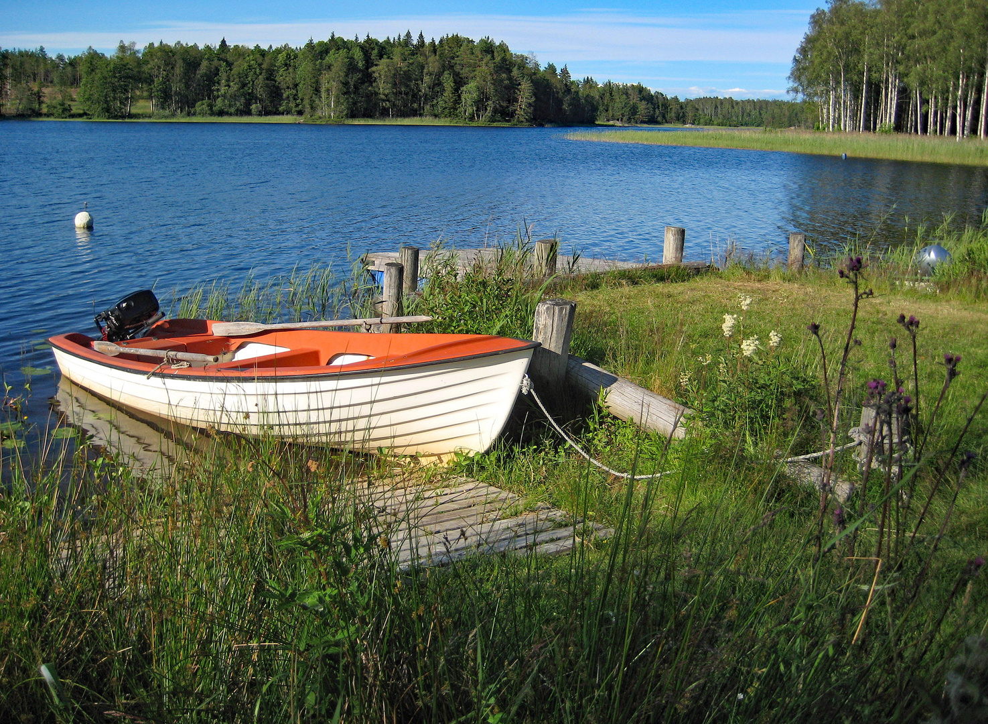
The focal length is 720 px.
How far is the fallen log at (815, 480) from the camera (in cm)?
407.0
